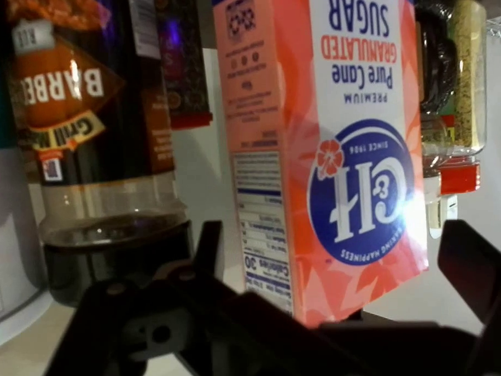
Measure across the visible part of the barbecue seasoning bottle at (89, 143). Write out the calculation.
Physical span ~ 4.6 cm
Edges: (35, 152), (170, 131)
Apparent span = sqrt((170 - 35)**2 + (152 - 131)**2) = 137 px
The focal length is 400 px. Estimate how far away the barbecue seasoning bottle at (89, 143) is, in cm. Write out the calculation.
Distance from the camera = focal length * physical span / apparent span = 400 * 4.6 / 137 = 13.4 cm
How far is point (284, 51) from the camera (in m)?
0.14
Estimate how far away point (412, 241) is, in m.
0.20
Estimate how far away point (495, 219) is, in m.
1.32
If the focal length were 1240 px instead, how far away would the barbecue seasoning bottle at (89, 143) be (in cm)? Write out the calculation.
Distance from the camera = focal length * physical span / apparent span = 1240 * 4.6 / 137 = 41.6 cm
